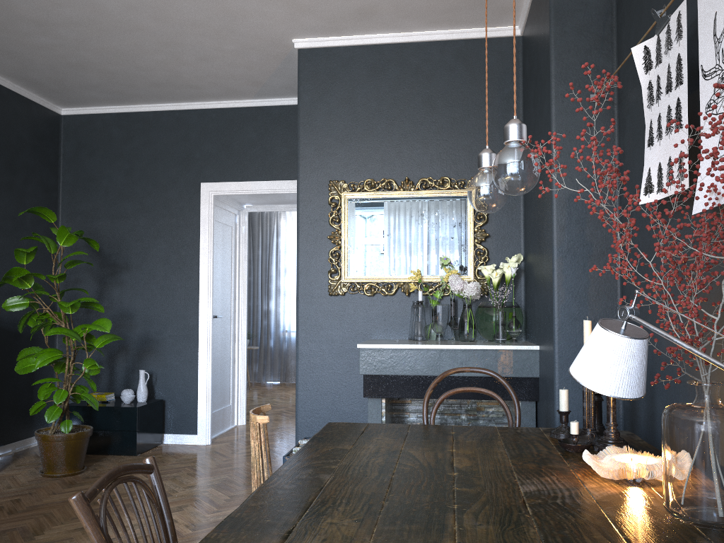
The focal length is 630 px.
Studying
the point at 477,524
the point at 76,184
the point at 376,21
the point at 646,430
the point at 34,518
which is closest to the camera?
the point at 477,524

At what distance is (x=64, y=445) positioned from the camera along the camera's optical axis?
4329 mm

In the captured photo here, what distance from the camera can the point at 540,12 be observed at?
328cm

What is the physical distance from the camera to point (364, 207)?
4.16 m

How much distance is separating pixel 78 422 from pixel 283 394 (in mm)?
3830

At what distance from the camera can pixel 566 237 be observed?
9.58 feet

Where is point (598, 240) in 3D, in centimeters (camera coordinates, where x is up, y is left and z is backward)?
(19, -109, -290)

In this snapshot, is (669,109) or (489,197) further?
(669,109)

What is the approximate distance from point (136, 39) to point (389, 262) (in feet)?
7.53

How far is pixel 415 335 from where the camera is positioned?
12.8ft

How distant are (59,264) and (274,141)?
6.68 ft

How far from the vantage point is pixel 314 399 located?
4162 mm

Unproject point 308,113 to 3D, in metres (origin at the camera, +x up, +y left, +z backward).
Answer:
(1.14, 0.36, -4.26)

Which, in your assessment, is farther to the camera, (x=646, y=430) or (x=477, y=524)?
(x=646, y=430)

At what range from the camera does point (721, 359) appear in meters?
1.82

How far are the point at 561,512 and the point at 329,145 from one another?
3.27 metres

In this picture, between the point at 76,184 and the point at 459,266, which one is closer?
the point at 459,266

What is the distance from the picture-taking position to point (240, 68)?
4.78m

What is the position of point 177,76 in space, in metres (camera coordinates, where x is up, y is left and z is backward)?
(1.62, 1.45, -4.93)

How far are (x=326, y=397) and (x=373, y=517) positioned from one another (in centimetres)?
285

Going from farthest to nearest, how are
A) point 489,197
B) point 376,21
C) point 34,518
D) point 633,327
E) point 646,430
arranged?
point 376,21
point 34,518
point 646,430
point 489,197
point 633,327

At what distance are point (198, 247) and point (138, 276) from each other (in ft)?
2.00

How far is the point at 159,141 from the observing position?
5616 millimetres
